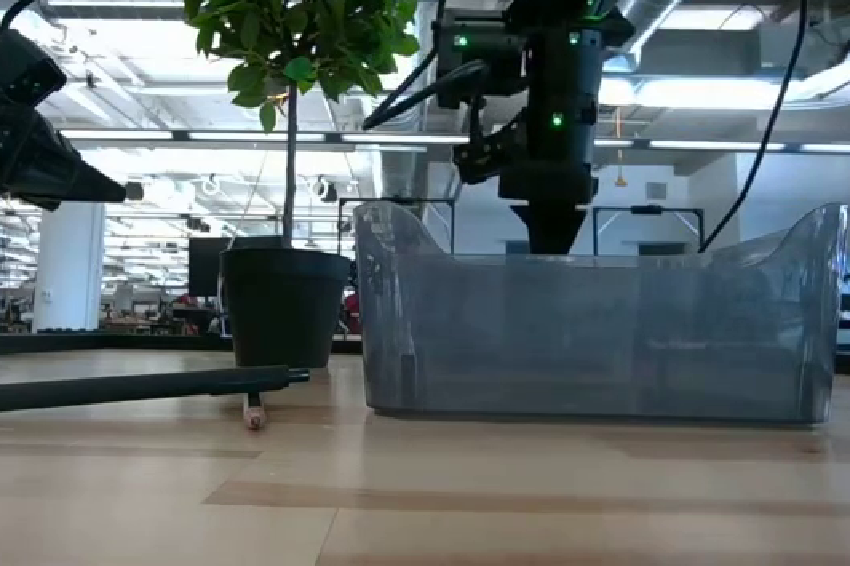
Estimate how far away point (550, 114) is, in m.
0.403
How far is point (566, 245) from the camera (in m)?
0.414
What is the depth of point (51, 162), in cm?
39.8
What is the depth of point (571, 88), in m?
0.396
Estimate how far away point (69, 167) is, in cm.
40.1
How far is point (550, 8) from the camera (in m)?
0.423
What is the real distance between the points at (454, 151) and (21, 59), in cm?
33.4
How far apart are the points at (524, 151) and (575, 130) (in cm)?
4.1
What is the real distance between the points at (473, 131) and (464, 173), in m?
0.038
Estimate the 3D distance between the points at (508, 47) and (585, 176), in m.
0.129
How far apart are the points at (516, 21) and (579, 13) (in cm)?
5.8
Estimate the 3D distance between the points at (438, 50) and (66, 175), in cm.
30.2
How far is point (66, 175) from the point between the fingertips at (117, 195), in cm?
3.7
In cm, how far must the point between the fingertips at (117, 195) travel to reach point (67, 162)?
4.1
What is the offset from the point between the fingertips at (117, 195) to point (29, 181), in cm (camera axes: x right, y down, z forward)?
-4.7, -0.5, -3.3
